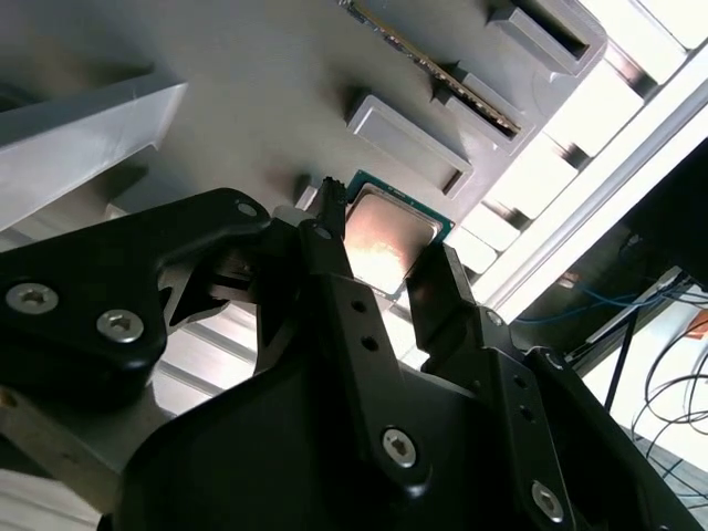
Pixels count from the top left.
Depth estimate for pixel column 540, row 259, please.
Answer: About 0.239 meters from the camera.
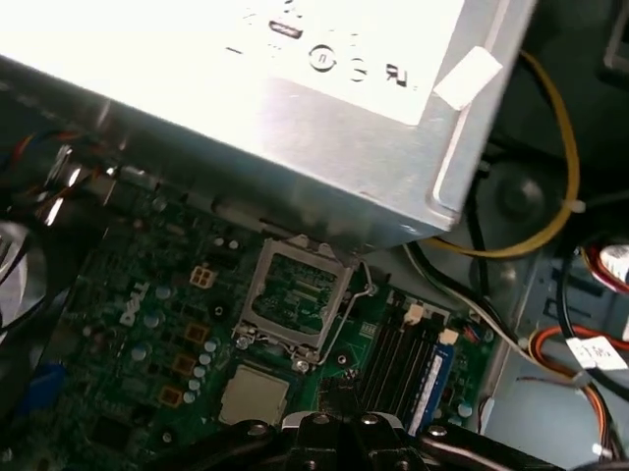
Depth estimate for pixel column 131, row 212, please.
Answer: About 0.224 meters from the camera.
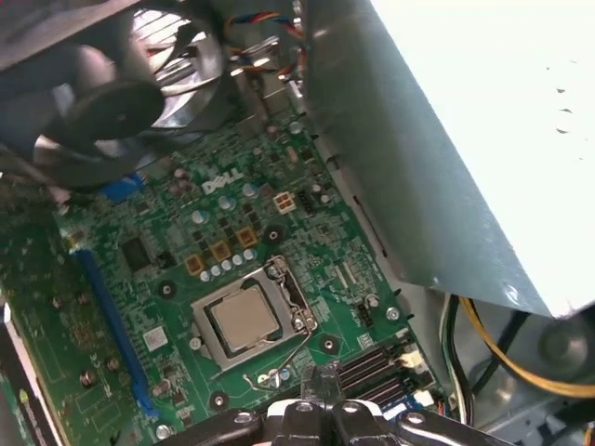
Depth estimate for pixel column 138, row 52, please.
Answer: About 0.135 meters from the camera.
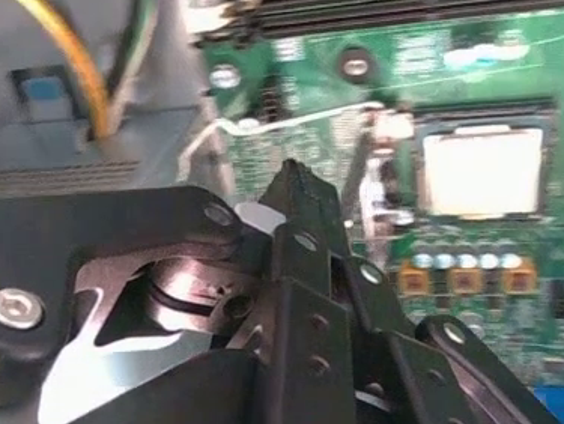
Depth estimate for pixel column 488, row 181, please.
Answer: About 0.197 meters from the camera.
